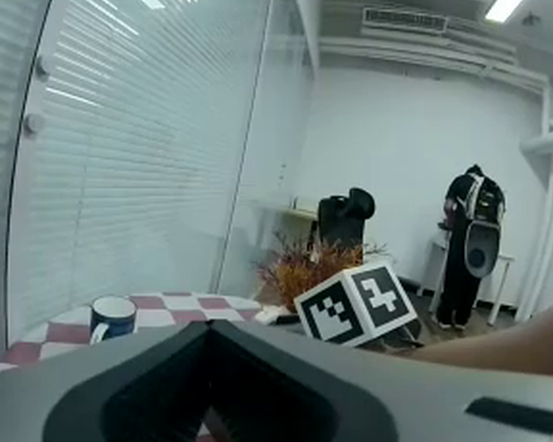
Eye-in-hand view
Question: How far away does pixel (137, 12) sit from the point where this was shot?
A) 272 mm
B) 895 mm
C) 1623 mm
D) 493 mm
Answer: D

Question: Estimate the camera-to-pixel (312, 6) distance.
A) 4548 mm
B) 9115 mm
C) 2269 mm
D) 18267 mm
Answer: C

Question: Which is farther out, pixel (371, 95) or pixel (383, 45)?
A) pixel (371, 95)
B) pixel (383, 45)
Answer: A

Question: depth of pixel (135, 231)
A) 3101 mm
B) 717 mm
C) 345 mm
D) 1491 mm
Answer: B

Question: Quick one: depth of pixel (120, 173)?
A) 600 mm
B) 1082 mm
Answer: A

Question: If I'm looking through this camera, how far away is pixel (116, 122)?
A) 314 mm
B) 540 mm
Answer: B

